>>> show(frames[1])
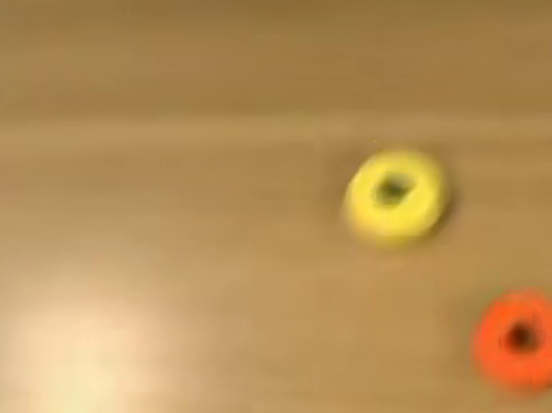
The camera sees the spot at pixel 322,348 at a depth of thirty-five centimetres.
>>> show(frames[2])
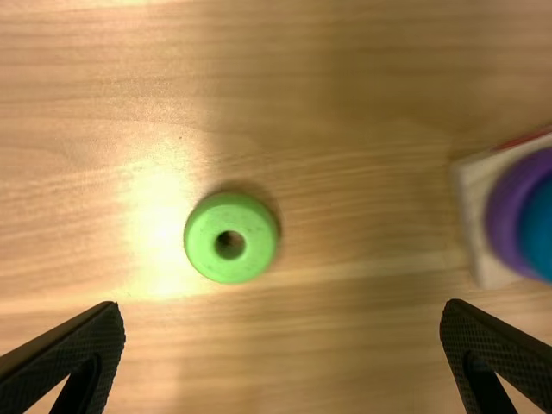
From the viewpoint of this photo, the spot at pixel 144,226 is twenty centimetres away.
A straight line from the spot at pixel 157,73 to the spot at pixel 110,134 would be four centimetres long.
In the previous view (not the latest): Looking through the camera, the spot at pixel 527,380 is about thirty-one centimetres away.
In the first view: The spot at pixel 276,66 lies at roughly forty-six centimetres from the camera.
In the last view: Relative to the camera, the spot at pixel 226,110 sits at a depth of eighteen centimetres.
